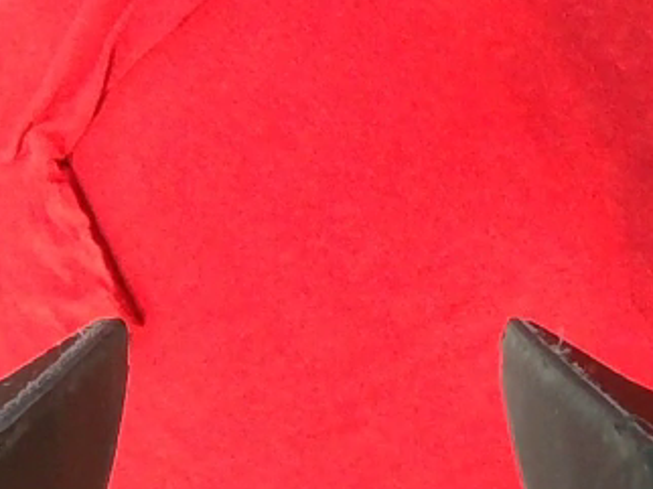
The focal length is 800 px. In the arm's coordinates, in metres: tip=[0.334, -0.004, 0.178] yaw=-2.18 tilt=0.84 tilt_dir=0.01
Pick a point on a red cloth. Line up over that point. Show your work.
Red cloth: at (396, 45)
Going straight down, the gripper lands at: (568, 205)
Offset right in the image ≈ -0.068 m
Offset up in the image ≈ 0.057 m
Image right, in the arm's axes = (cos(yaw), sin(yaw)) = (cos(-2.18), sin(-2.18)) = (-0.572, -0.820)
Image up, in the arm's axes = (-sin(yaw), cos(yaw)) = (0.820, -0.572)
Move = offset right × image right + offset up × image up = -0.068 × (-0.572, -0.820) + 0.057 × (0.820, -0.572) = (0.086, 0.023) m
New position = tip + move = (0.334, -0.004) + (0.086, 0.023) = (0.420, 0.019) m
Distance to move = √(0.086² + 0.023²) = 0.089 m
Lined up to begin with (within 0.02 m)? 0.089 ≥ 0.02, so no
